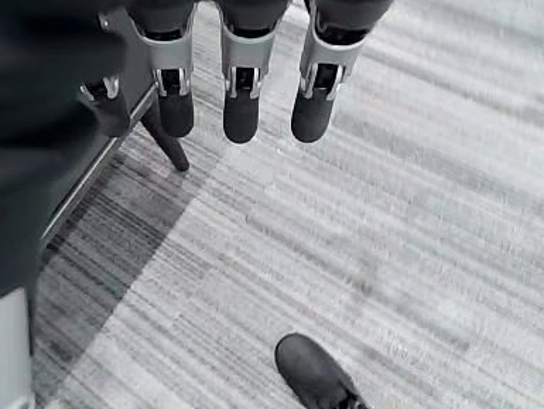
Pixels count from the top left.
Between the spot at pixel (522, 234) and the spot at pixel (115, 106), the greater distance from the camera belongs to the spot at pixel (522, 234).
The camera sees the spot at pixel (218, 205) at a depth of 66.3 cm.
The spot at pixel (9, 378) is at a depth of 7.3 cm.
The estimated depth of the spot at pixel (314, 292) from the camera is 60.7 cm.
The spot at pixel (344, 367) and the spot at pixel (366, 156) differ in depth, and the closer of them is the spot at pixel (344, 367).
